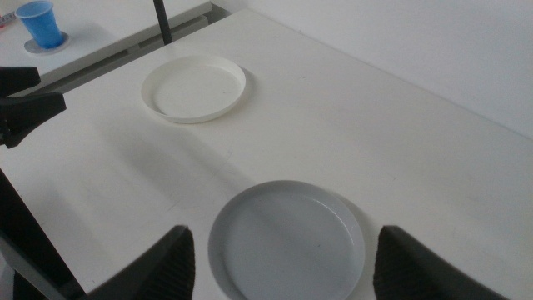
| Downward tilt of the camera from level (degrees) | 46 |
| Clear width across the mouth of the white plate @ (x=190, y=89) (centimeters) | 16.8 |
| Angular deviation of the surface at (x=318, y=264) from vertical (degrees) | 90 |
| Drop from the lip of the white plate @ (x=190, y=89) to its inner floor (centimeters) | 1.6 |
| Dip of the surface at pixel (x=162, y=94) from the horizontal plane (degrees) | 0 |
